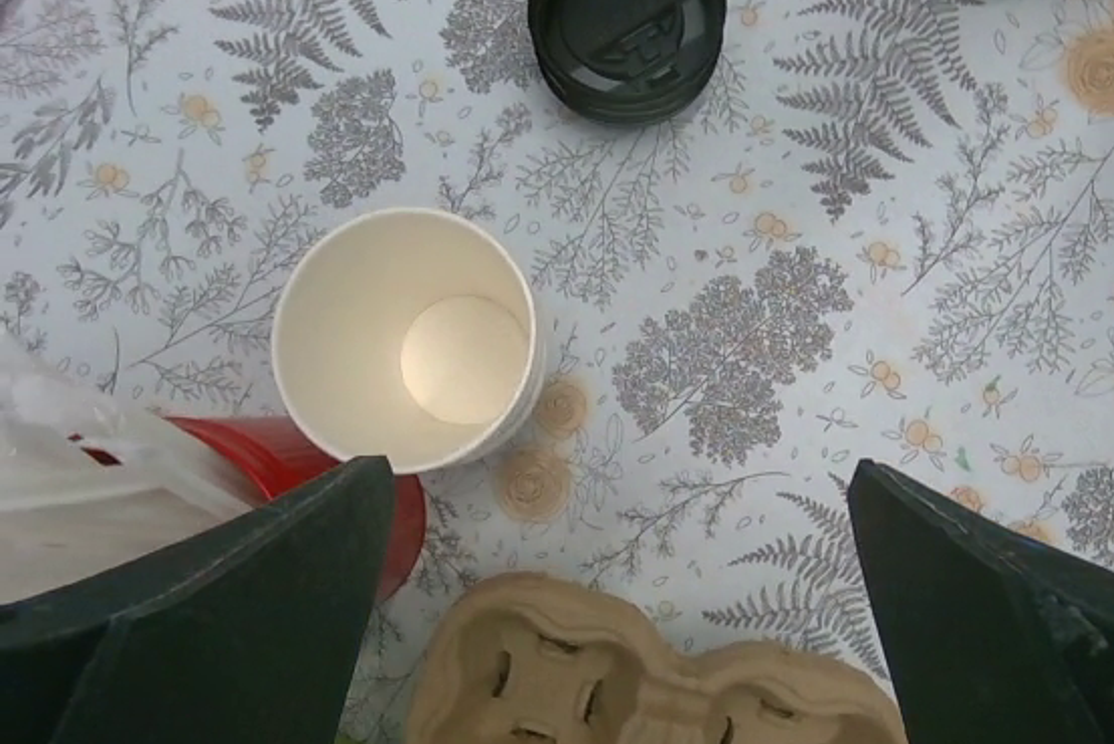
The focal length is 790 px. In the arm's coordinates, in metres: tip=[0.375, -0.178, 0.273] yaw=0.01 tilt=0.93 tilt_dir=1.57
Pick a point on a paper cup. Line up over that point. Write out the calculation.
Paper cup: pixel (365, 349)
Going straight down, the gripper lands at: (620, 445)
Error right in the picture ≈ -0.108 m
Error up in the picture ≈ 0.041 m
Picture right, in the arm's axes = (cos(yaw), sin(yaw)) = (cos(0.01), sin(0.01)) = (1.000, 0.010)
Picture up, in the arm's axes = (-sin(yaw), cos(yaw)) = (-0.010, 1.000)
Move = error right * picture right + error up * picture up = -0.108 * (1.000, 0.010) + 0.041 * (-0.010, 1.000) = (-0.108, 0.040) m
Target = tip + move = (0.375, -0.178) + (-0.108, 0.040) = (0.267, -0.138) m
Length of the move = sqrt((-0.108)^2 + 0.040^2) = 0.115 m
Lined up before moving (within 0.02 m)? 0.115 >= 0.02, so no
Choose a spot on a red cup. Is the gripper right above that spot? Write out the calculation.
Red cup: pixel (270, 450)
Going straight down, the gripper lands at: (620, 445)
Error right in the picture ≈ -0.125 m
Error up in the picture ≈ -0.001 m
Picture right, in the arm's axes = (cos(yaw), sin(yaw)) = (cos(0.01), sin(0.01)) = (1.000, 0.010)
Picture up, in the arm's axes = (-sin(yaw), cos(yaw)) = (-0.010, 1.000)
Move = error right * picture right + error up * picture up = -0.125 * (1.000, 0.010) + (-0.001) * (-0.010, 1.000) = (-0.125, -0.002) m
Target = tip + move = (0.375, -0.178) + (-0.125, -0.002) = (0.250, -0.180) m
Length of the move = sqrt((-0.125)^2 + (-0.002)^2) = 0.125 m
Lined up (within 0.02 m)? 0.125 >= 0.02, so no
